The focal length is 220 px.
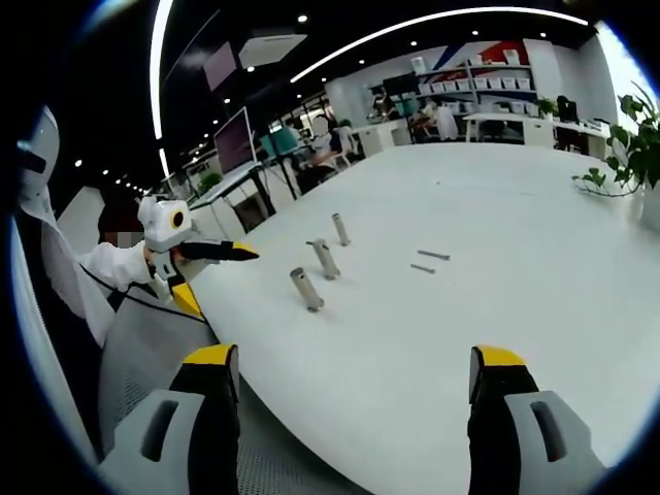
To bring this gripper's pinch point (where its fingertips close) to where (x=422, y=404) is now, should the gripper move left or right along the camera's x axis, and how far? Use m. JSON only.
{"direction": "right", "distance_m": 0.065}

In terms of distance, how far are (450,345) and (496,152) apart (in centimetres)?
82.6

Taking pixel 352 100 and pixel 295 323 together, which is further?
pixel 352 100

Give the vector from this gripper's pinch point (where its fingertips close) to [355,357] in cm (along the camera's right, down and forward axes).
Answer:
(0.8, 4.9, 9.1)

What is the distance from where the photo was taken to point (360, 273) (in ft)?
1.081

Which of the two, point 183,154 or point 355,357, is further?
point 183,154

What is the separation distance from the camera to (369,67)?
13.520ft

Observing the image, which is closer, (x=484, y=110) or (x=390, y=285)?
(x=390, y=285)

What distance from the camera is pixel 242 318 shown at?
326 mm

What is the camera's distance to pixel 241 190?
1877 millimetres

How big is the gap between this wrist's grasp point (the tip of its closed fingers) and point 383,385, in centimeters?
9.1

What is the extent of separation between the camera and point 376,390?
0.178m

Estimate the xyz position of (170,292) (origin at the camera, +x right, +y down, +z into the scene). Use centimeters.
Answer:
(-20.4, 4.6, 19.8)

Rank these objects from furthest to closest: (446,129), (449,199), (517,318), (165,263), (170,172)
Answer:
(170,172) > (446,129) > (449,199) > (165,263) > (517,318)

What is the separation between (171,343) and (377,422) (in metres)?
0.299

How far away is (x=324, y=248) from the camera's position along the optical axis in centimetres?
31.0

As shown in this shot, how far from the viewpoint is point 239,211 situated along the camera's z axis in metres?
2.324

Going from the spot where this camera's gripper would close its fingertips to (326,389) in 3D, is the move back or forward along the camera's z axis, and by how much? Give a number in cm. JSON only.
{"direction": "forward", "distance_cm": 6.8}

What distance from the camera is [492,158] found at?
594 mm

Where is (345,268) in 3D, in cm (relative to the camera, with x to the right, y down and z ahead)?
(0.4, 2.4, 35.0)

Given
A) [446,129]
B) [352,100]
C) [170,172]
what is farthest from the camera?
[352,100]

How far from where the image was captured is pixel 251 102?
1548 mm

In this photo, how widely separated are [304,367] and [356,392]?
0.226 feet

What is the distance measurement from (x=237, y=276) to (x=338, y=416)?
0.377 meters

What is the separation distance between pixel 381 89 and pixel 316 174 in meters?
3.932

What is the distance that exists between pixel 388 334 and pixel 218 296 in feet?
1.190

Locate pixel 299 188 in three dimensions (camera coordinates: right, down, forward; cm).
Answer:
(-50.4, -74.9, 241.1)
